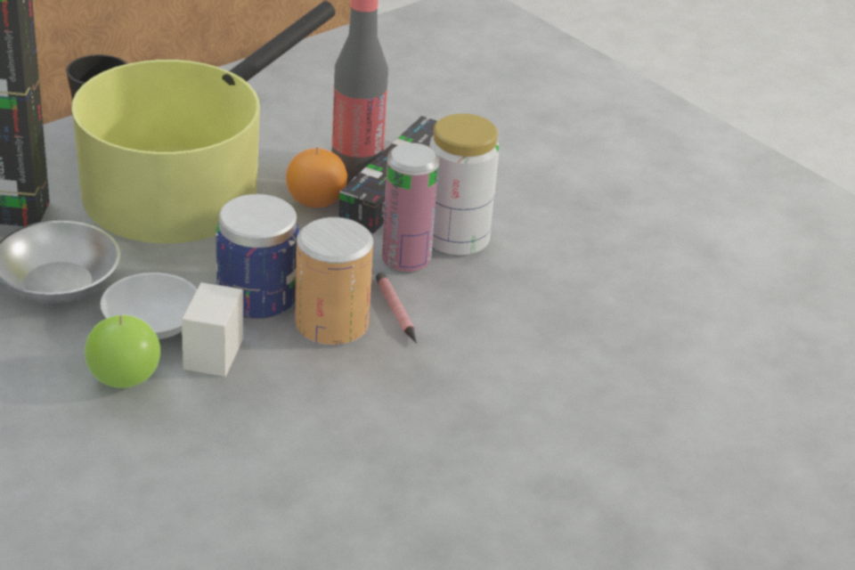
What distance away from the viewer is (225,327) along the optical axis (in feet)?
5.097

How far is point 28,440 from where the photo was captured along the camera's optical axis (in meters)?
1.497

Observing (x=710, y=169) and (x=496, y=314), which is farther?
(x=710, y=169)

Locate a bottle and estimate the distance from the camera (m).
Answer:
(360, 92), 1.800 m

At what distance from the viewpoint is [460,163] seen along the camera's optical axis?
66.89 inches

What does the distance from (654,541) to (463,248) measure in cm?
44.5

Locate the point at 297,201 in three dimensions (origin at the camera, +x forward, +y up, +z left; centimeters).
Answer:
(184.1, 9.4, 14.6)

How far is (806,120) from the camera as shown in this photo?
365.2 centimetres

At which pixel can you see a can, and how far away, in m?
(410, 207), 1.690 m

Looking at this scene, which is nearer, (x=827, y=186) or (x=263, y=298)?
(x=263, y=298)

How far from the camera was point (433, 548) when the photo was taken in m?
1.420

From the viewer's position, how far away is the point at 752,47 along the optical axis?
3.918 metres

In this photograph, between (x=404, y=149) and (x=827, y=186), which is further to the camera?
(x=827, y=186)

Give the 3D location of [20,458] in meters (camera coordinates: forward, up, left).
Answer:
(1.477, -0.156, 0.367)

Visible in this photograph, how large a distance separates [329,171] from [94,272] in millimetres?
280

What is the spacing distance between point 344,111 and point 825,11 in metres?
2.576

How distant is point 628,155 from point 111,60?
0.619m

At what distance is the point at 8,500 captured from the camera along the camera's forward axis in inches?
56.44

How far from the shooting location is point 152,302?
1.667m
